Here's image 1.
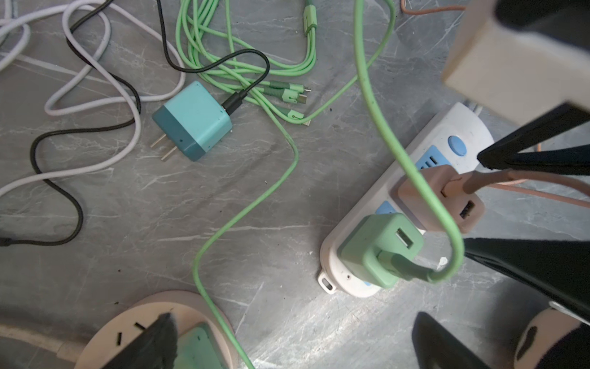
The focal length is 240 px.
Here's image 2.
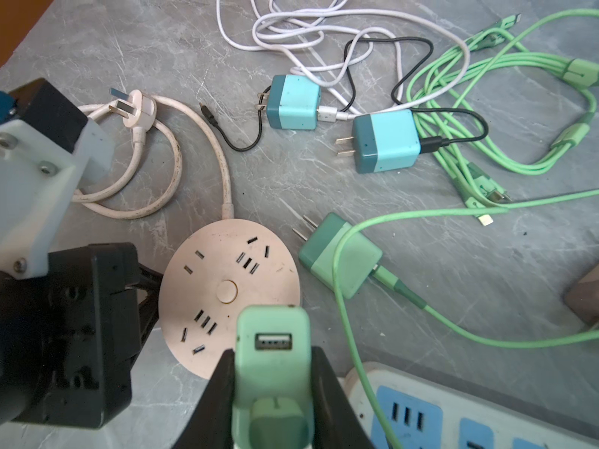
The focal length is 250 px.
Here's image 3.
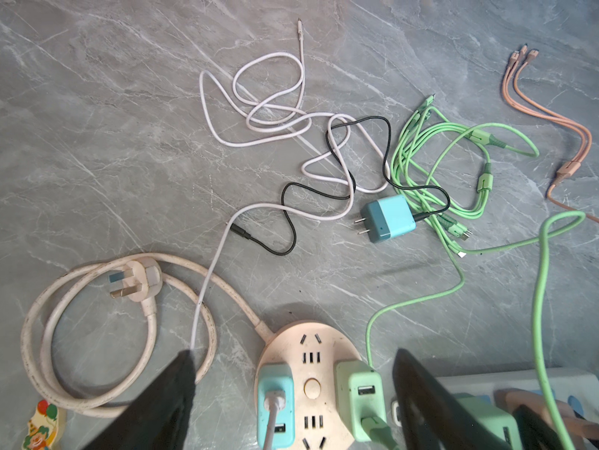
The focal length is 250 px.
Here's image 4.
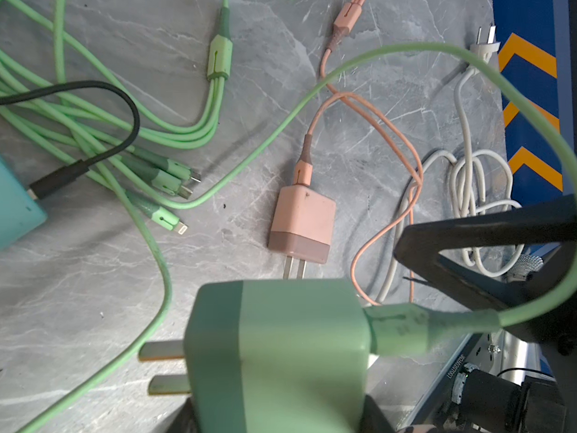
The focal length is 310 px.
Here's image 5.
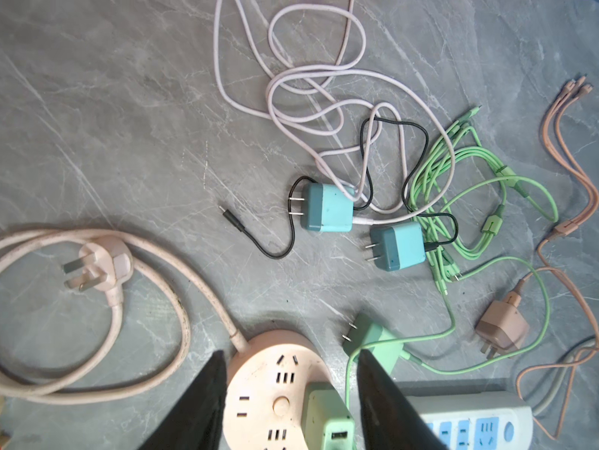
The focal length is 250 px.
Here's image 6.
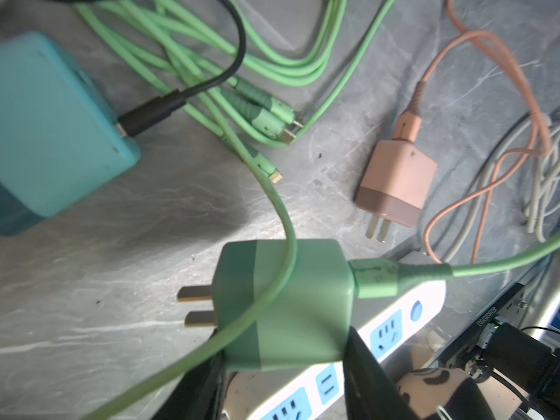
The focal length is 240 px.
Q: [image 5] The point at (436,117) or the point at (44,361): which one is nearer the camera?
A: point at (44,361)
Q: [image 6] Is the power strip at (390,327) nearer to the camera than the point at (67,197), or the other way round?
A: point at (67,197)
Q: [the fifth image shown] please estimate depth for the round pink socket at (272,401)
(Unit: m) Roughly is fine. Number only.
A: 0.22
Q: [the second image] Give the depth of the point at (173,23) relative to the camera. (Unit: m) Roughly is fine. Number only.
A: 0.31
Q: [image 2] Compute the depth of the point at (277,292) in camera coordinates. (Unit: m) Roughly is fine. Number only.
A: 0.17
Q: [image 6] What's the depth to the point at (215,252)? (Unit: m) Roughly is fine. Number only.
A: 0.13
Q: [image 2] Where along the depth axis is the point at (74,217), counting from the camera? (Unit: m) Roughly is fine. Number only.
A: 0.23
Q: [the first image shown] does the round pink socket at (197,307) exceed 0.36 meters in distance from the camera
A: No.
